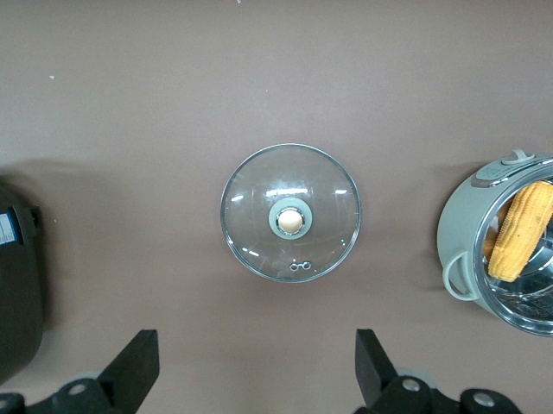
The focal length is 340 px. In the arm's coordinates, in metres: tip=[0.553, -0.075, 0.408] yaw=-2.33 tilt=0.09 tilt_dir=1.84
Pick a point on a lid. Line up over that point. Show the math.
Lid: pixel (291, 213)
Where the gripper would land: (284, 207)
Offset right in the image ≈ 0.011 m
Offset up in the image ≈ -0.010 m
Image right, in the arm's axes = (cos(yaw), sin(yaw)) = (cos(-2.33), sin(-2.33)) = (-0.688, -0.725)
Image up, in the arm's axes = (-sin(yaw), cos(yaw)) = (0.725, -0.688)
Move = offset right · image right + offset up · image up = 0.011 · (-0.688, -0.725) + (-0.010) · (0.725, -0.688) = (-0.015, -0.001) m
Goal = tip + move = (0.553, -0.075) + (-0.015, -0.001) = (0.538, -0.076) m
Length of the move = √((-0.015)² + (-0.001)²) = 0.015 m
Already lined up (within 0.02 m)? 0.015 < 0.02, so yes
